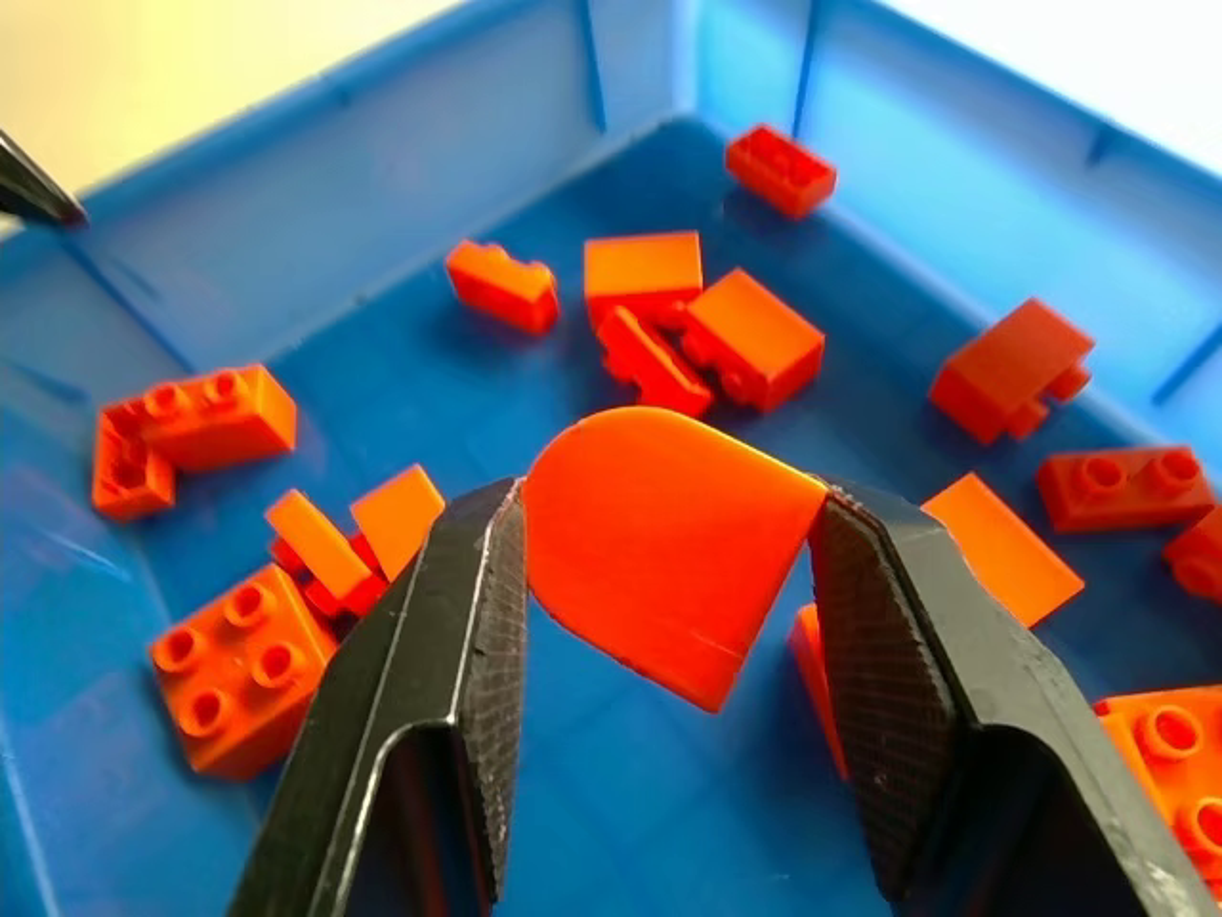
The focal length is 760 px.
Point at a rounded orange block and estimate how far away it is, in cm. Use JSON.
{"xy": [669, 530], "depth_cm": 9.7}
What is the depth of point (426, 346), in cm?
21.3
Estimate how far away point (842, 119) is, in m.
0.193
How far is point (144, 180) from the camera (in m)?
0.173
